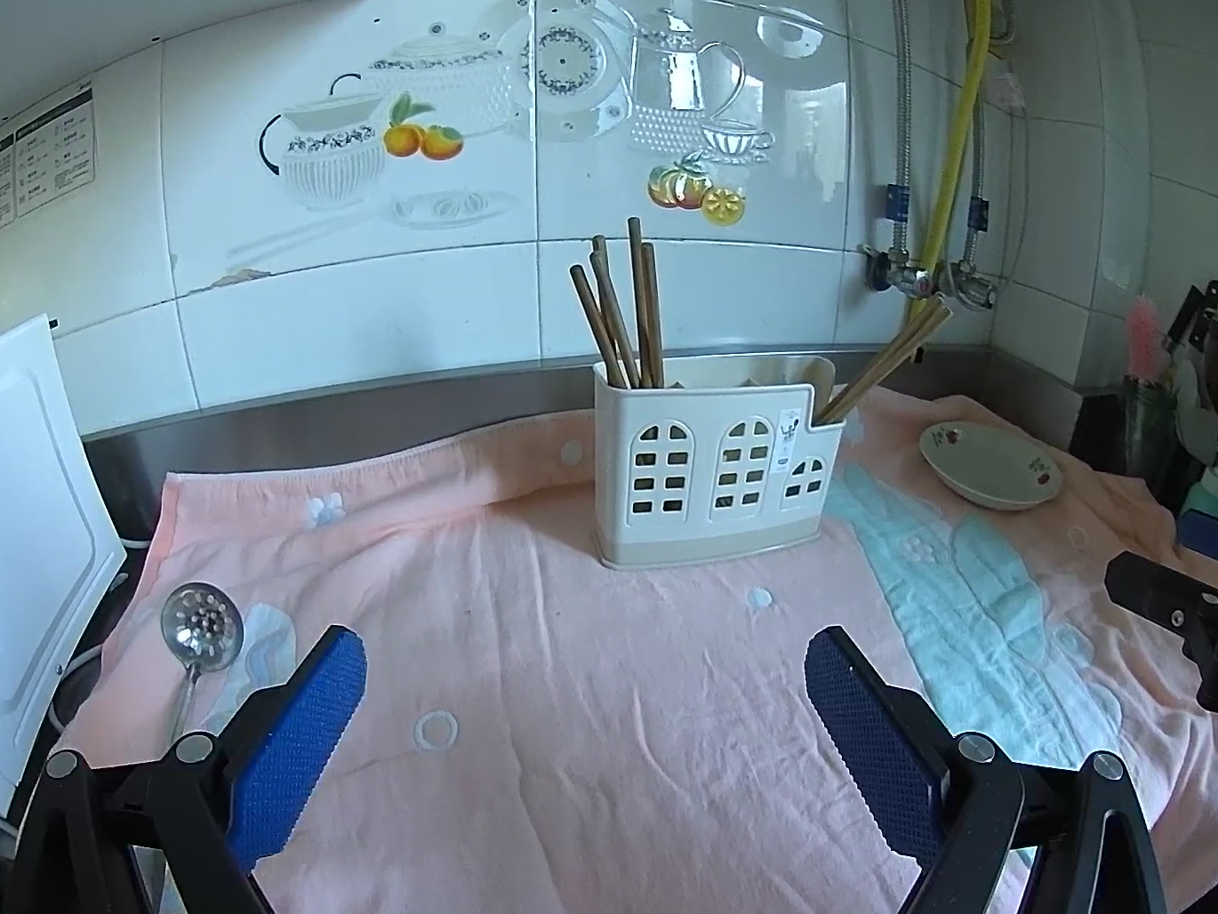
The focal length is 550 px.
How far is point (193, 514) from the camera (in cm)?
40.8
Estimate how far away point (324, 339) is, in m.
0.43
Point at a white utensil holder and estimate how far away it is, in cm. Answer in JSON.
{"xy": [720, 466], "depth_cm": 37.8}
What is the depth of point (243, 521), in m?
0.42
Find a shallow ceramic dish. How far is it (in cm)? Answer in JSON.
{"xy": [997, 469], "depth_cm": 51.0}
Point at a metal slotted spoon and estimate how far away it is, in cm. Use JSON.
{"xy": [202, 626], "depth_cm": 29.8}
